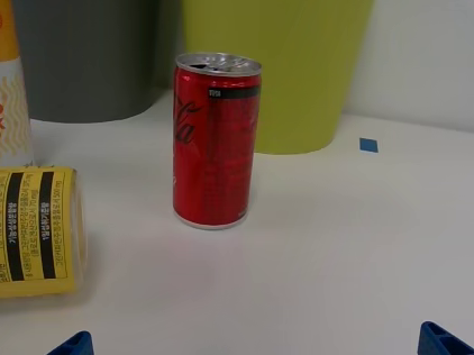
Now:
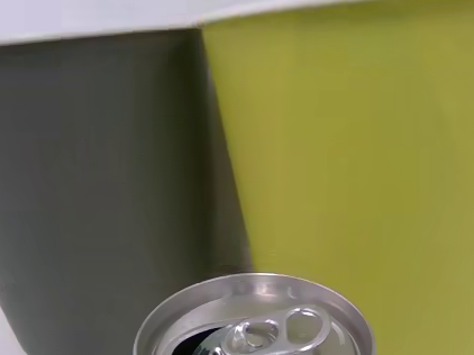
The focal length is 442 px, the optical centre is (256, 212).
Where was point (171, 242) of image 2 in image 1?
[130, 14]
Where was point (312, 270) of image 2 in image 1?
[224, 22]
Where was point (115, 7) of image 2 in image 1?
out of view
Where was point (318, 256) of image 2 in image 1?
[228, 12]
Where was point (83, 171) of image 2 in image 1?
out of view
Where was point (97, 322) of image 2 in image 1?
[72, 61]
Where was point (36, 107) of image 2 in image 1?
out of view
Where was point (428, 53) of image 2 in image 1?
out of view
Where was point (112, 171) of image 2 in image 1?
out of view
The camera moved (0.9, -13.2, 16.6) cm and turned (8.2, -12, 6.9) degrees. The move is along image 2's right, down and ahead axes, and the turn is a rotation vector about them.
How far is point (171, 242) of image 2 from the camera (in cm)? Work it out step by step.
Match in image 1: (130, 14)
Lens distortion: small
Corrected for the turn = (130, 14) rotated by (-8.2, 12, -6.9) degrees = (212, 102)
Shift in y = 102 - 242 = -140 px
Pixels from centre = 102 - 212 = -110 px
Depth = (focal length * move down - pixels from centre * move ahead) / shift = (442 * (-13.2) - (-110) * 16.6) / (-140) = (-5834.4 - (-1826)) / (-140) = -4008.4 / (-140) = 28.6 cm
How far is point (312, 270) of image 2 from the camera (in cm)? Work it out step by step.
Match in image 1: (224, 22)
Lens distortion: small
Corrected for the turn = (224, 22) rotated by (-8.2, 12, -6.9) degrees = (298, 92)
Shift in y = 92 - 270 = -178 px
Pixels from centre = 92 - 212 = -120 px
Depth = (focal length * move down - pixels from centre * move ahead) / shift = (442 * (-13.2) - (-120) * 16.6) / (-178) = (-5834.4 - (-1992)) / (-178) = -3842.4 / (-178) = 21.6 cm
